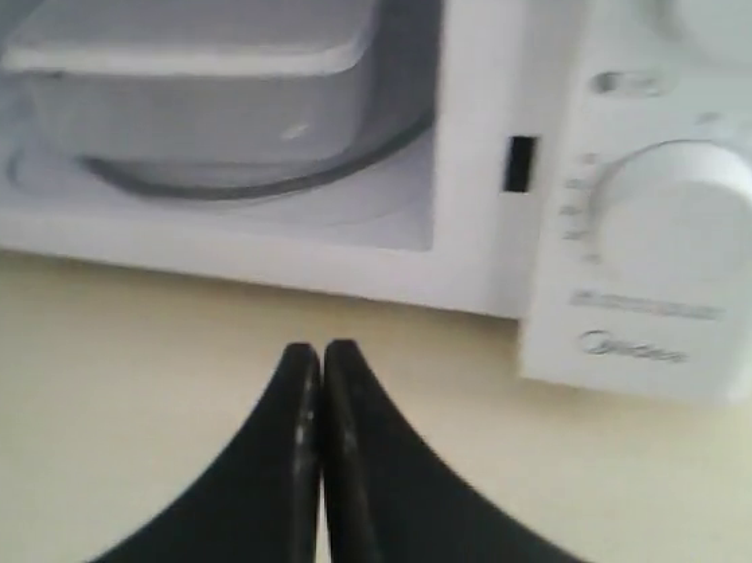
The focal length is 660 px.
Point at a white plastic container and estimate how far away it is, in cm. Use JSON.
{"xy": [197, 34], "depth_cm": 31.3}
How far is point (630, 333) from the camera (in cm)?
24.0
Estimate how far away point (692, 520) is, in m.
0.240
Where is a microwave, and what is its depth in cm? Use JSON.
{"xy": [647, 308], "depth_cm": 23.1}
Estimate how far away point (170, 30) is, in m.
0.319
